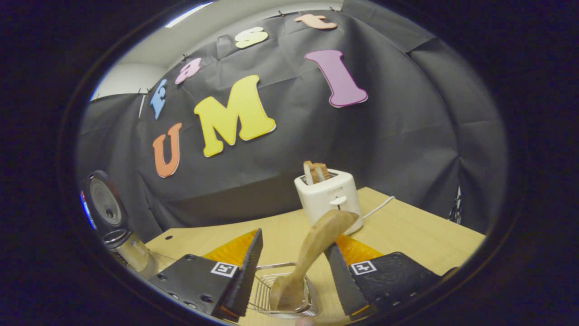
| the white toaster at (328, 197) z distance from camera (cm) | 31 |
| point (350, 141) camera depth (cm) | 49 |
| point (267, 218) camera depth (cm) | 58 |
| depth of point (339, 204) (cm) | 31 |
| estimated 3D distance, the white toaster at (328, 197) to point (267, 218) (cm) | 35 |
